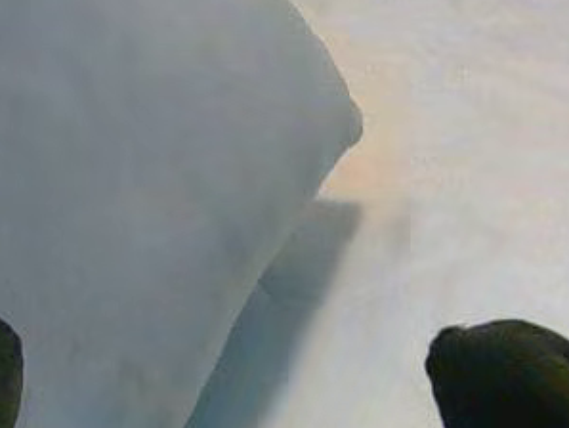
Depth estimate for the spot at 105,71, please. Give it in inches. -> 9.0
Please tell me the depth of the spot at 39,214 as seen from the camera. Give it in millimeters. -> 199
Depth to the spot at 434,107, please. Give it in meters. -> 0.499
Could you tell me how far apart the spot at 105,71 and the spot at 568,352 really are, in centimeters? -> 17.3
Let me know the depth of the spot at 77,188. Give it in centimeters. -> 21.1
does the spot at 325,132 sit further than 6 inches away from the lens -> yes
